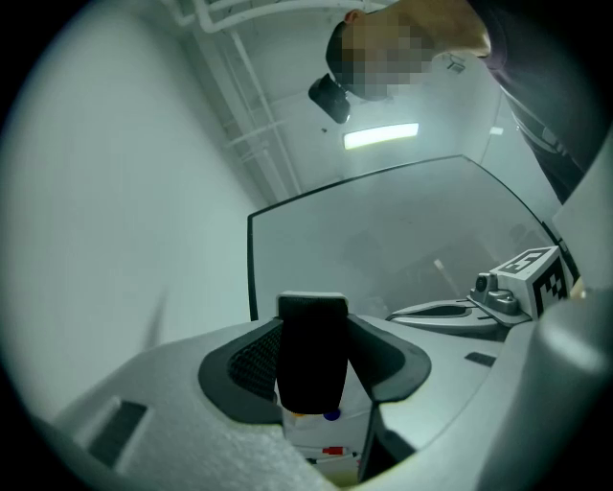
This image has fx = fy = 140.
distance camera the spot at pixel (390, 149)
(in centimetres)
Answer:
Roughly 239.0 cm from the viewpoint.
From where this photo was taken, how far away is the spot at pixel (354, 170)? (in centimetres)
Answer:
I'd say 263.2 cm.
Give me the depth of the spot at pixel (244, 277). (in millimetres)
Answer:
Estimated at 950 mm.
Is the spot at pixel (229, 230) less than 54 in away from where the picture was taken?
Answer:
Yes.
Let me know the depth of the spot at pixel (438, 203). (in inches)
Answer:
Maybe 14.3 in.
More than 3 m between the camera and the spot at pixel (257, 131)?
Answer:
No.
